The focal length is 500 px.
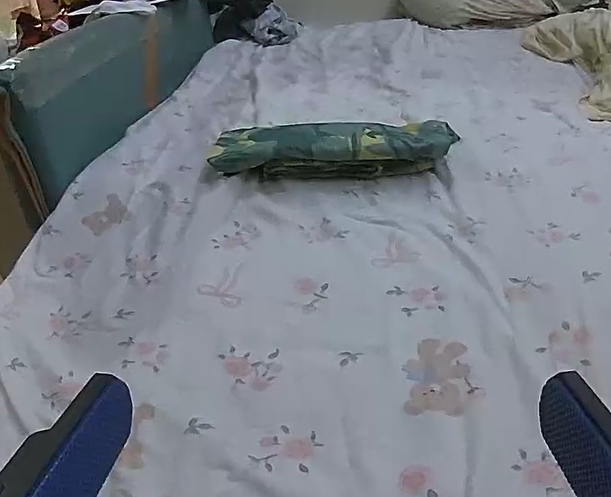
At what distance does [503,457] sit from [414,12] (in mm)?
1414

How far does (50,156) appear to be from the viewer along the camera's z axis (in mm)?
578

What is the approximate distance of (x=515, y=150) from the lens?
1.998 ft

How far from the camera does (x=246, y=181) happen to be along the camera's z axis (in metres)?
0.62

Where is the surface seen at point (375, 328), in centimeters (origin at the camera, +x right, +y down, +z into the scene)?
(5.8, 6.7, 40.7)

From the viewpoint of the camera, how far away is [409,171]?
23.78 inches

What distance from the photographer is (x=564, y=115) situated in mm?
705

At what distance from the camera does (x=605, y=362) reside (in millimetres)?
325

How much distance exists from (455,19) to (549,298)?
1.15 m

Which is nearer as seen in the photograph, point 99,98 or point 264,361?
point 264,361

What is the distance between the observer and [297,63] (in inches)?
43.18

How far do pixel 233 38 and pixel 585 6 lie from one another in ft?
3.58

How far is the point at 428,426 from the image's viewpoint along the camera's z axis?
32.2 centimetres

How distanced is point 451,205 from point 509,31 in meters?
1.01

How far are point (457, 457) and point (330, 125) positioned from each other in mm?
448

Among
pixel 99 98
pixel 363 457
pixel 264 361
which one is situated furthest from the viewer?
pixel 99 98

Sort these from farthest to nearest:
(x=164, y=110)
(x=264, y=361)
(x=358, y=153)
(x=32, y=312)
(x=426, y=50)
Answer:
(x=426, y=50)
(x=164, y=110)
(x=358, y=153)
(x=32, y=312)
(x=264, y=361)

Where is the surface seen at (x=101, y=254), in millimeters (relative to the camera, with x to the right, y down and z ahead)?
(-232, 8, 532)

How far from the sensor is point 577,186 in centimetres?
52.3

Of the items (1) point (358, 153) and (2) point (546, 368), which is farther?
(1) point (358, 153)

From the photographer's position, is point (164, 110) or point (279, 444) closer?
point (279, 444)

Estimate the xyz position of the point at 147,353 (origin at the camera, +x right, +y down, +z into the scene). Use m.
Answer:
(-0.136, 0.090, 0.405)

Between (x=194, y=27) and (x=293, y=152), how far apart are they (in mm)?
755
